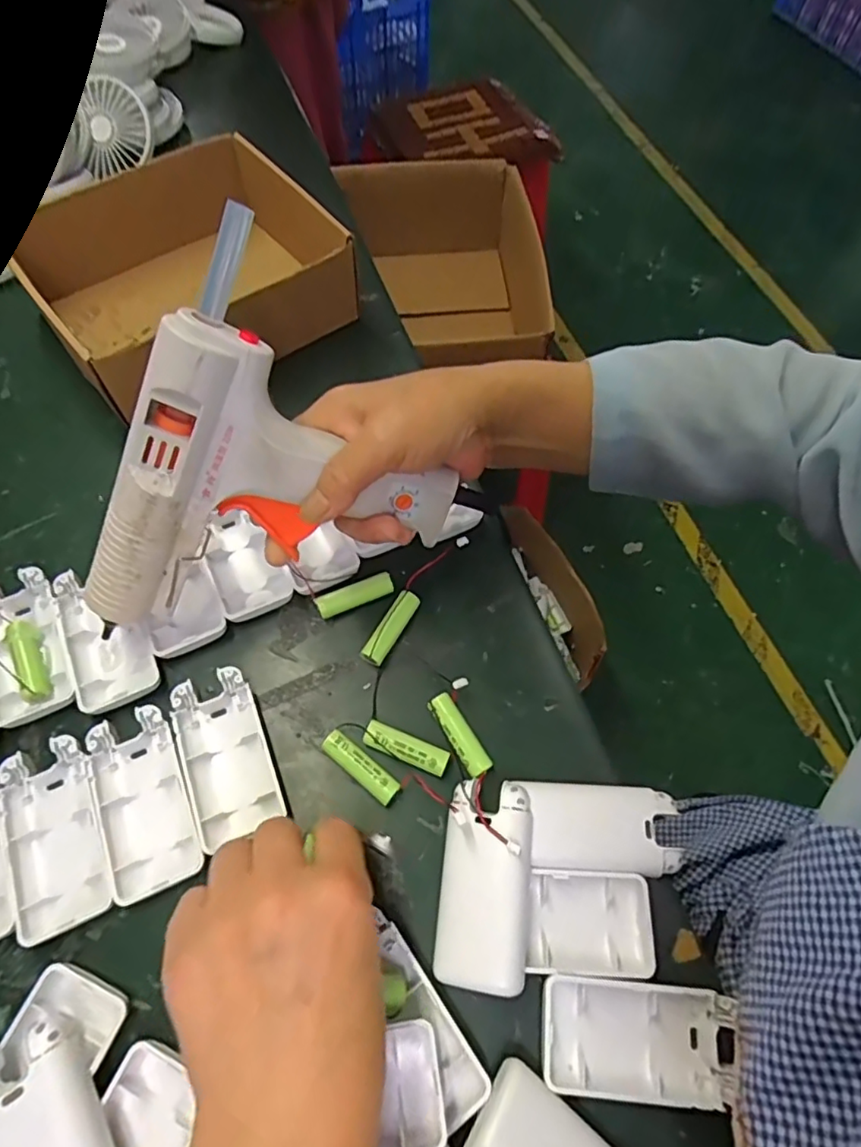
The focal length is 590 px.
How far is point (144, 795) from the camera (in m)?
0.316
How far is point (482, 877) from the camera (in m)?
0.291
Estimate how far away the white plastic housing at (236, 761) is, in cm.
33.4
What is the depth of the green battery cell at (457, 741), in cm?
34.2
